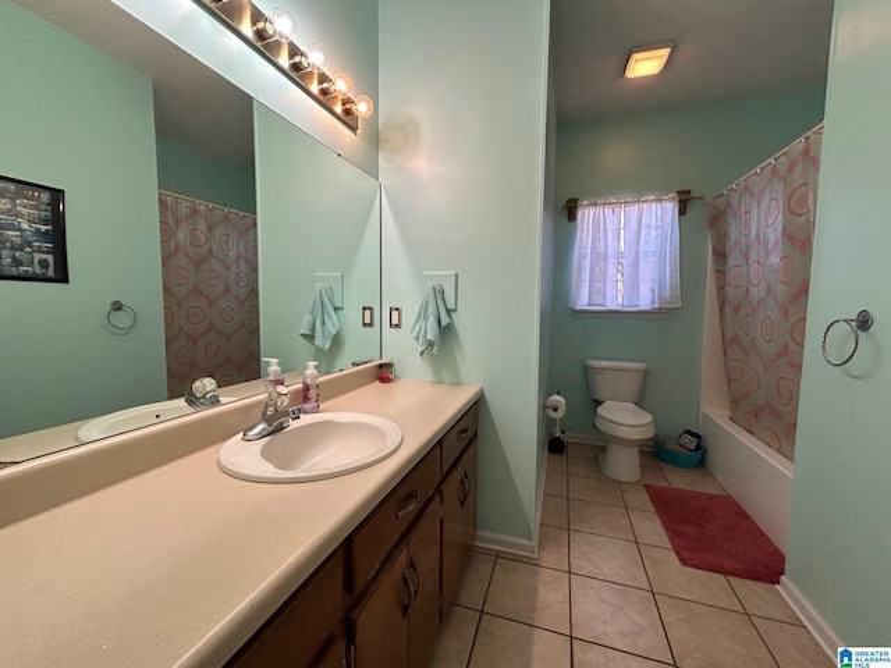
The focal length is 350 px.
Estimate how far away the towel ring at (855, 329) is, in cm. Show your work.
Edges: (865, 309), (831, 366)
Physical size: about 20.5 cm
Apparent size = sqrt((865 - 831)^2 + (366 - 309)^2) = 66 px
Distance = focal length * physical size / apparent size = 350 * 20.5 / 66 = 108.7 cm
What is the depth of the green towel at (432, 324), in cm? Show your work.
Edges: (443, 287), (420, 355)
Physical size: about 32.7 cm
Apparent size = sqrt((443 - 420)^2 + (355 - 287)^2) = 72 px
Distance = focal length * physical size / apparent size = 350 * 32.7 / 72 = 159.0 cm
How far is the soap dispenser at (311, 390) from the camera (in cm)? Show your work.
Edges: (310, 361), (310, 412)
Physical size: about 17.2 cm
Apparent size = 412 - 361 = 51 px
Distance = focal length * physical size / apparent size = 350 * 17.2 / 51 = 118.0 cm
